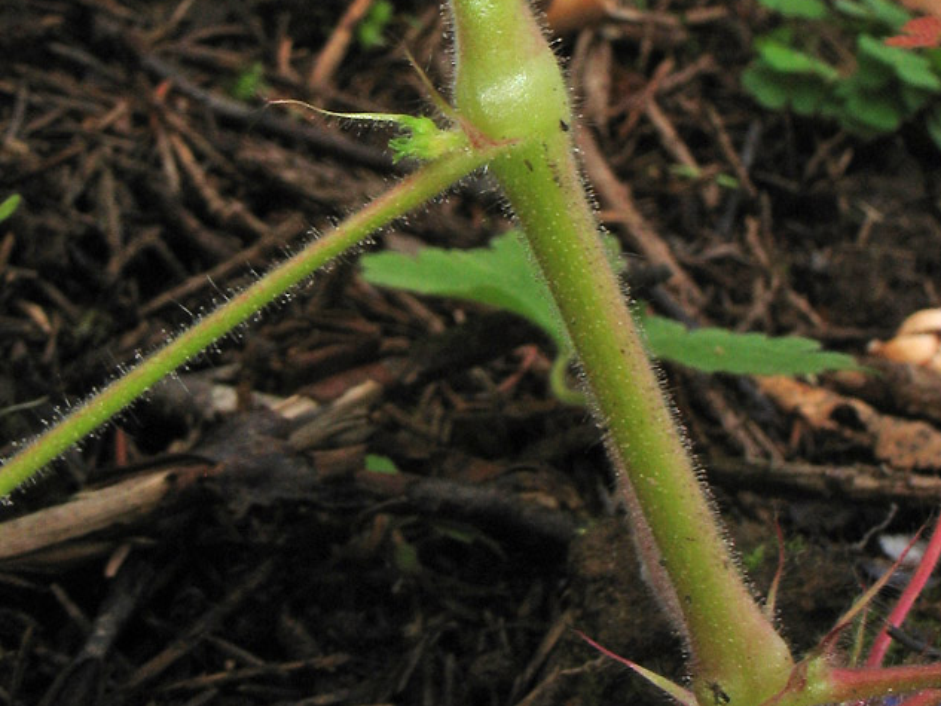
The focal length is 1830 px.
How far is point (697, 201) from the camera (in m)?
0.249
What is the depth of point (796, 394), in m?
0.218
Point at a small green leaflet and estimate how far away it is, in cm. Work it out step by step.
Position in the image: (538, 308)
Edges: (364, 254), (846, 366)
Size in pixels = √((846 - 364)² + (366 - 254)²) = 495 px
Actual size ≈ 5.2 cm
Distance from the camera = focal length × actual size / size in pixels = 1830 × 5.2 / 495 = 19.2 cm
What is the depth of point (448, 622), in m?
0.180
